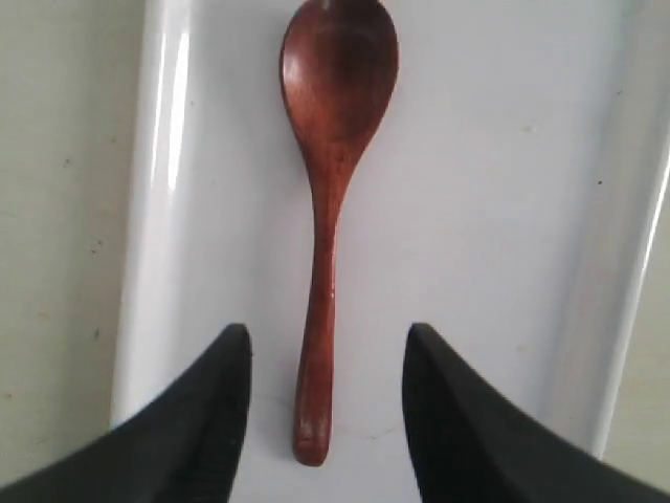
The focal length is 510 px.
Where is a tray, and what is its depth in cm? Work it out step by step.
Position in the image: (508, 188)
Edges: (128, 251), (648, 251)
Apparent size = 648 - 128 = 520 px
True size ~ 20.2 cm
Depth = focal length * true size / apparent size = 510 * 20.2 / 520 = 19.8 cm
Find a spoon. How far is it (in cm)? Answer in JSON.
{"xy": [338, 60], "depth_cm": 17.5}
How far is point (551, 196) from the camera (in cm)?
20.6
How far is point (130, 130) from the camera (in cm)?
19.3
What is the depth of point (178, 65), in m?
0.187
